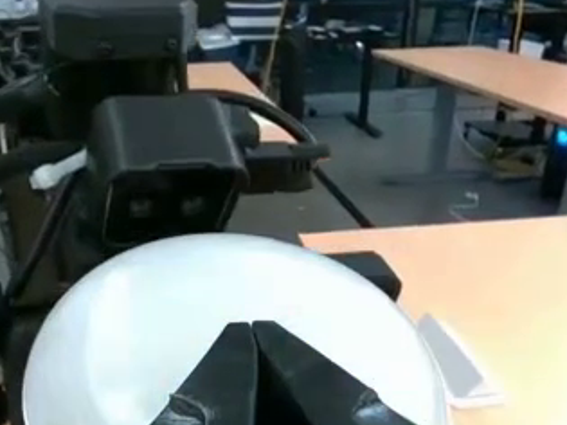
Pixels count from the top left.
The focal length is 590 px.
Which of pixel (440, 182) or pixel (503, 235) is the shorter distance from the camera?
pixel (503, 235)
is pixel (4, 334) more distant from the lens than pixel (211, 27)
no
Of pixel (150, 332) and pixel (508, 130), which sits deeper in the scene?
pixel (508, 130)
How far back from the lens is pixel (254, 11), in m? No need to be exact.
3.6
